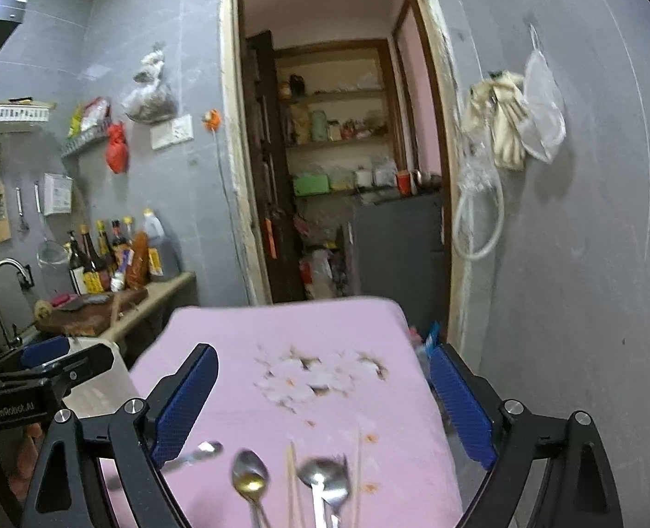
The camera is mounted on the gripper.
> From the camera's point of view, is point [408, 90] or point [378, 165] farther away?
point [378, 165]
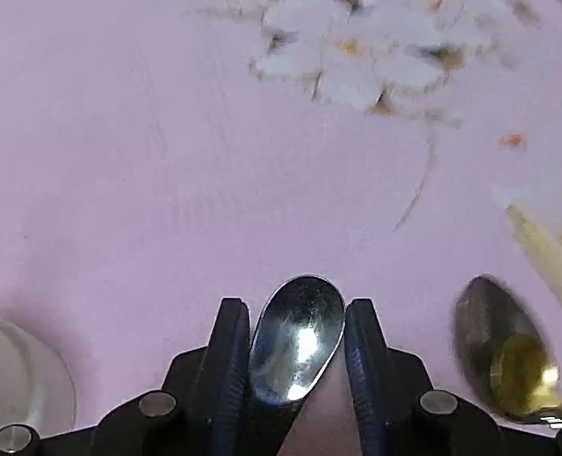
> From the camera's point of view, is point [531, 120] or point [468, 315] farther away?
point [531, 120]
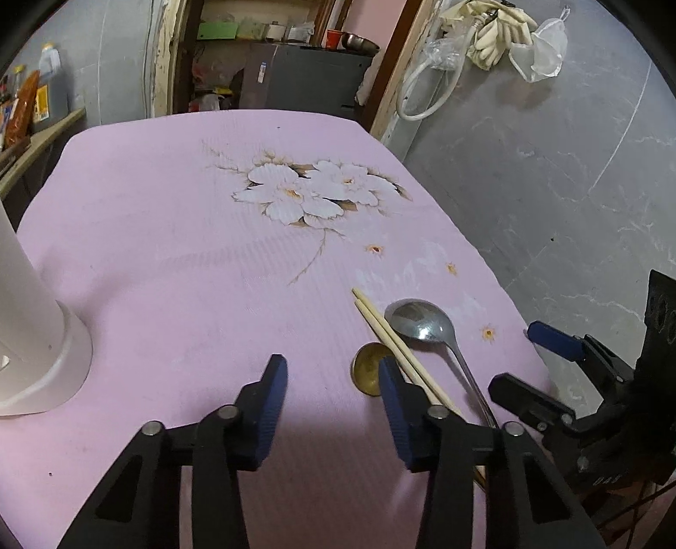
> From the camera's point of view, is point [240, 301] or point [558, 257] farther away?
point [558, 257]
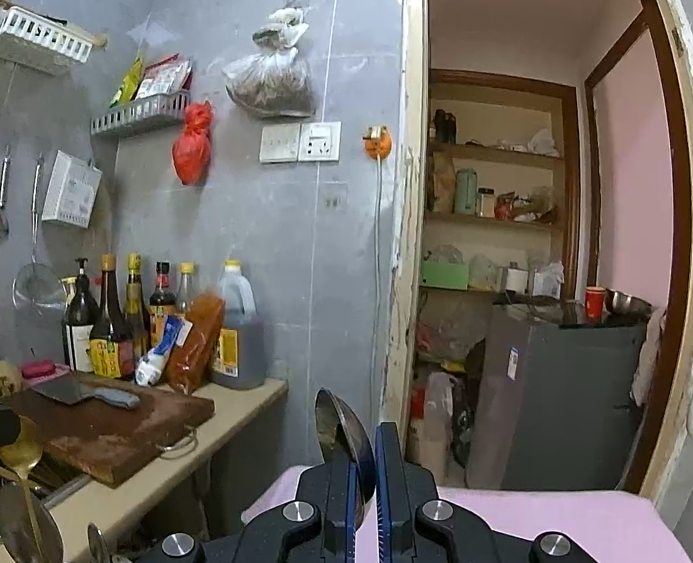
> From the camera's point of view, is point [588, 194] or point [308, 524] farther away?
point [588, 194]
